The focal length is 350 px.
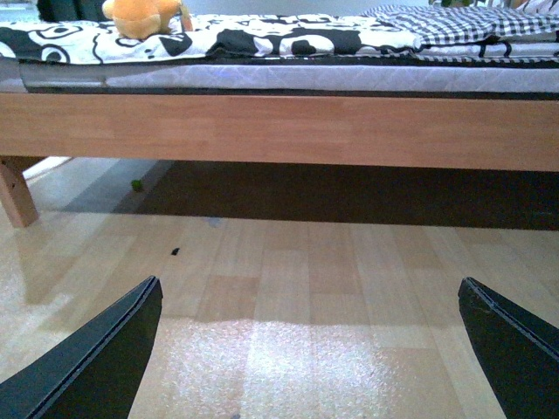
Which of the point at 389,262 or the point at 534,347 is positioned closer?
the point at 534,347

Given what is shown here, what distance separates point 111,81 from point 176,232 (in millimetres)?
454

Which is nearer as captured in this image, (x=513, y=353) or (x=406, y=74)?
(x=513, y=353)

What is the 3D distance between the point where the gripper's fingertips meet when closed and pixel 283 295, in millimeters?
766

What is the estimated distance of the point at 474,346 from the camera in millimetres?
93

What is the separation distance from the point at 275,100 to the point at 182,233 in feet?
1.647

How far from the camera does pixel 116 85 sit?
848 millimetres

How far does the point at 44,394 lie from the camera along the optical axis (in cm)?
6.0

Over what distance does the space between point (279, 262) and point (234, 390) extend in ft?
1.286

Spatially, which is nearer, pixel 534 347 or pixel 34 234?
pixel 534 347

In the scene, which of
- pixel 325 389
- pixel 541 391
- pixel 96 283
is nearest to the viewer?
pixel 541 391

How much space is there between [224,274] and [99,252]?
37.7 centimetres

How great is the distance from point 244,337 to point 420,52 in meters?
0.751

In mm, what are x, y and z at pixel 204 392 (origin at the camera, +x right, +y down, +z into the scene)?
(-134, 320, 617)

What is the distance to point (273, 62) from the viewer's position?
2.681ft

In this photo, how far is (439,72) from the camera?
2.608ft

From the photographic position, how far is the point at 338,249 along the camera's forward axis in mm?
1007

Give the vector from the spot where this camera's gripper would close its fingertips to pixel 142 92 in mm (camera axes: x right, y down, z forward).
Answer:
(-345, -320, 751)

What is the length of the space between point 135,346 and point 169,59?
86.2cm

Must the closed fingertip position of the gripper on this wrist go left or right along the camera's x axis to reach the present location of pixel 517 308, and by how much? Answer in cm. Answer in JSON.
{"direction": "right", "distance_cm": 5.0}

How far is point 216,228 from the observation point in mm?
1089

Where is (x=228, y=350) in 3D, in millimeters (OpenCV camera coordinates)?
(-104, 277, 702)

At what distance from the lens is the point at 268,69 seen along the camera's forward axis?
808 millimetres

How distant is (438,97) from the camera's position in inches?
32.01

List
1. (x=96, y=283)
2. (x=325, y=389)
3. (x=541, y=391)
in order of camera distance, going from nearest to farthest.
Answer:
(x=541, y=391)
(x=325, y=389)
(x=96, y=283)

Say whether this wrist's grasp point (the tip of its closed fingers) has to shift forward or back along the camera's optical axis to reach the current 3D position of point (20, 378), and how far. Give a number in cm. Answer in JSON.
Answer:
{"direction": "back", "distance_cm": 3.7}

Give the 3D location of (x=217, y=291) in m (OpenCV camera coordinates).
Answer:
(-0.154, 0.194, 0.858)
